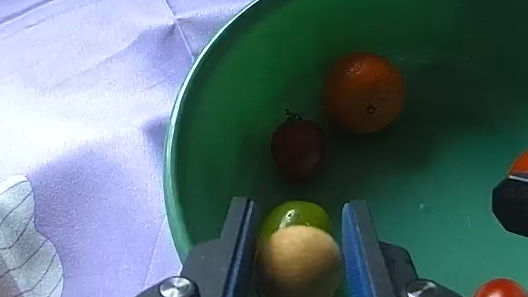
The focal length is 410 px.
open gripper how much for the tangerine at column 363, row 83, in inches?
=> 1.6 inches
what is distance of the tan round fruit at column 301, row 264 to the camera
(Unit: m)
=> 0.103 meters
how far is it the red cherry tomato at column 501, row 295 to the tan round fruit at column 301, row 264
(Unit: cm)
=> 9.7 centimeters
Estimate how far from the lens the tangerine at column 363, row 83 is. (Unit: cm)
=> 19.6 centimeters
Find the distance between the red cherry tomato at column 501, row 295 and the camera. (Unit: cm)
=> 14.1 centimeters
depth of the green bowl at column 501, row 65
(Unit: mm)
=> 207 millimeters
